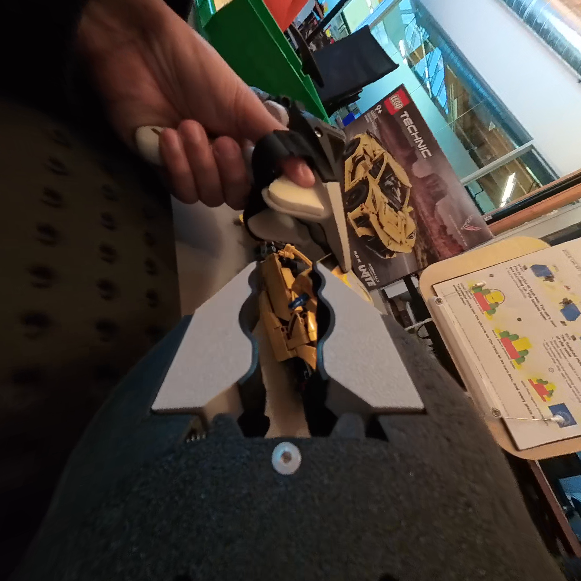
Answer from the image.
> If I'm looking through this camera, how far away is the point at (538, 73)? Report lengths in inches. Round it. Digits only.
117
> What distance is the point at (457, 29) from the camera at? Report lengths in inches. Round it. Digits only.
141
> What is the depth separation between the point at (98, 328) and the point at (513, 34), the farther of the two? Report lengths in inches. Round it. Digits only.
120
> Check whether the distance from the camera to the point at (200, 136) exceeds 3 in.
Yes.
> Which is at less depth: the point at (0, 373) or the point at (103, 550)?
point at (103, 550)
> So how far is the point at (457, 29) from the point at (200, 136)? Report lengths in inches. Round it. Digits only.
224
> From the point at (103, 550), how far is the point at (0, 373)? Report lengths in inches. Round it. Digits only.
3
